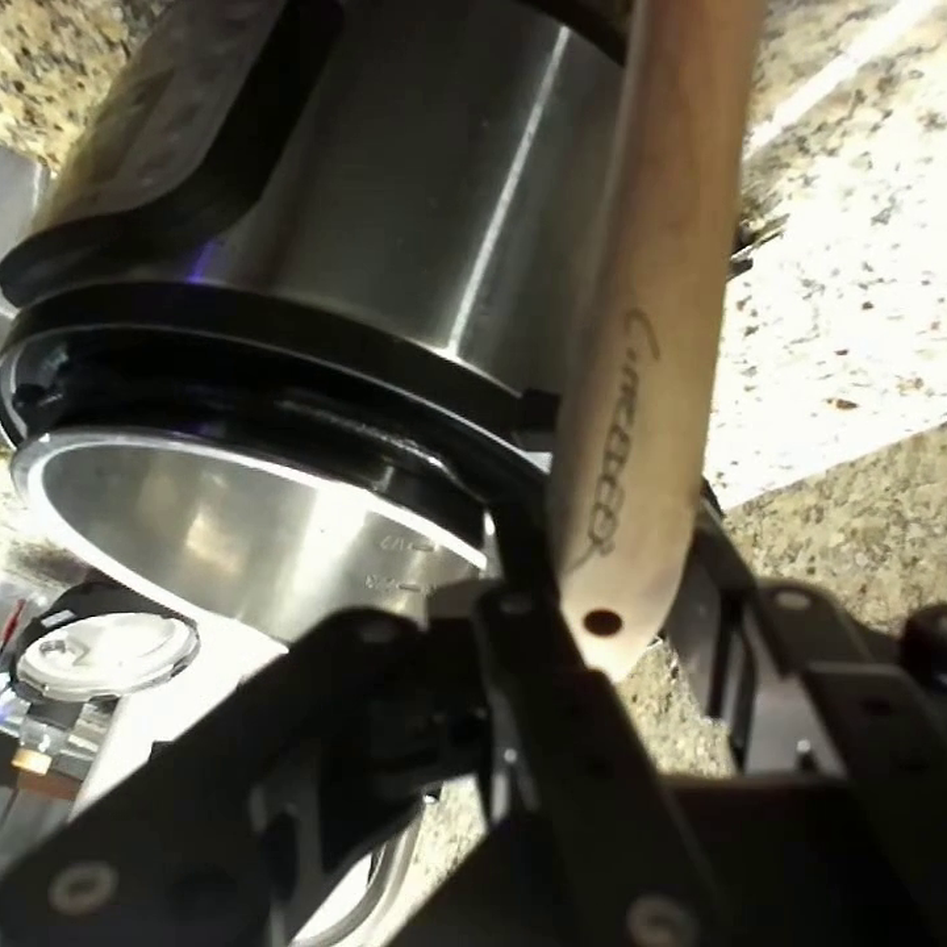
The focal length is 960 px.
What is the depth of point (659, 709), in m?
0.600
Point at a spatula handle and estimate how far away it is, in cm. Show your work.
Location: (658, 341)
Edges: (589, 326), (717, 344)
Apparent size = √((717 - 589)² + (344 - 326)²) = 129 px
Actual size ≈ 2.0 cm
Distance = focal length · actual size / apparent size = 960 · 2.0 / 129 = 14.9 cm
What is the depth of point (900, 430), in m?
0.518
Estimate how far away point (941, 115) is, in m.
0.350
